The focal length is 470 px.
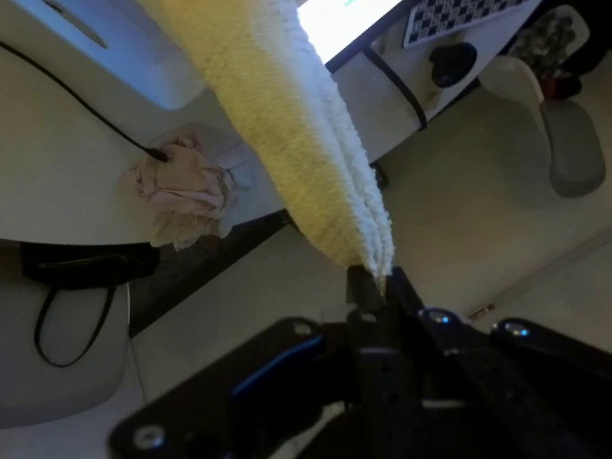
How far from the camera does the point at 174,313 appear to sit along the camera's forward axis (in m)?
2.443

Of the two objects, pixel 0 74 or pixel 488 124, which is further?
pixel 488 124

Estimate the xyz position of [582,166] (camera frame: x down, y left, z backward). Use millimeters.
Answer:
(-174, -760, -1310)

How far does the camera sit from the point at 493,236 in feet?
5.595

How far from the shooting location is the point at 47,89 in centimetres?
66.5

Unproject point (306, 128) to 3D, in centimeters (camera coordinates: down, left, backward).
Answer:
(-3.2, 0.0, -14.8)

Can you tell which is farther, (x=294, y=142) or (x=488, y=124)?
(x=488, y=124)

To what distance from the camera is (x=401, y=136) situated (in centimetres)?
105.3

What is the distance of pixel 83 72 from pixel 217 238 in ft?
5.207

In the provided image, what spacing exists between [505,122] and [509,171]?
8.34 inches

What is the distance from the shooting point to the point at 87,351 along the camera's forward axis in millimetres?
1093

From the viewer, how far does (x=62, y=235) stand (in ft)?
2.973

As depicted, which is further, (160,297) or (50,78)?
(160,297)

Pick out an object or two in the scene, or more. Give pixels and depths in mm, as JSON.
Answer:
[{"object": "white towel", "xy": [290, 141], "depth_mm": 149}]

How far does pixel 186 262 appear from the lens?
7.498ft

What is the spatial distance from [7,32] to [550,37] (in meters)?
1.329

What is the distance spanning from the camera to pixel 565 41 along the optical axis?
133.6cm

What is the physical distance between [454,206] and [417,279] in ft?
1.040
